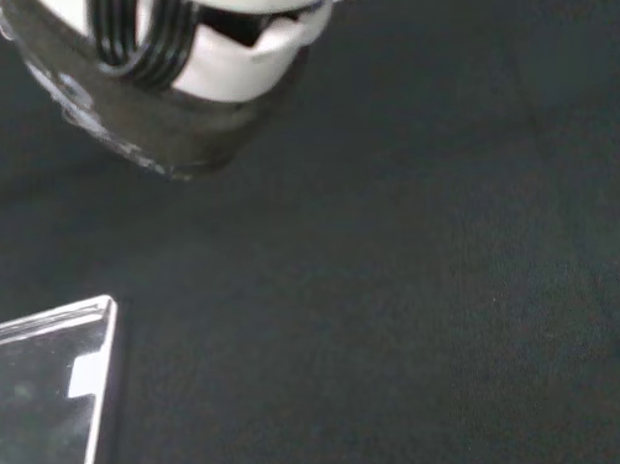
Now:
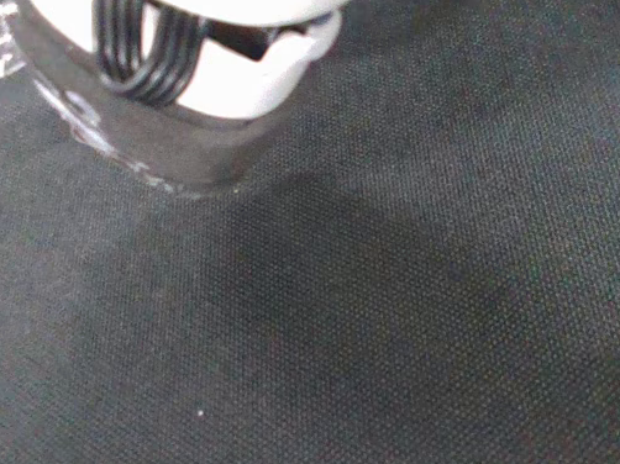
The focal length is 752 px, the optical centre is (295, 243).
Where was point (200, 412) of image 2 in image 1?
out of view
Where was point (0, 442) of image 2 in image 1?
out of view
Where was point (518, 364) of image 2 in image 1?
out of view
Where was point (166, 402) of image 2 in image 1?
out of view
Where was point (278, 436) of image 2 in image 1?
out of view
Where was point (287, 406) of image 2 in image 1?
out of view
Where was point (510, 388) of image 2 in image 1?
out of view
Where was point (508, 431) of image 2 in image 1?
out of view
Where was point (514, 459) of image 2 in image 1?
out of view
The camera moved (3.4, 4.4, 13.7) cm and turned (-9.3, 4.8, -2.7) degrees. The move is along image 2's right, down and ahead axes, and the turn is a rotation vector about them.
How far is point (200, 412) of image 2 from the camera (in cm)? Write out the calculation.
In image 1: out of view, so can't triangulate
Depth by eye ≈ 11.4 cm
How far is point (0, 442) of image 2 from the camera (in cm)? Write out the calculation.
In image 1: out of view, so can't triangulate
Depth by eye ≈ 12.1 cm
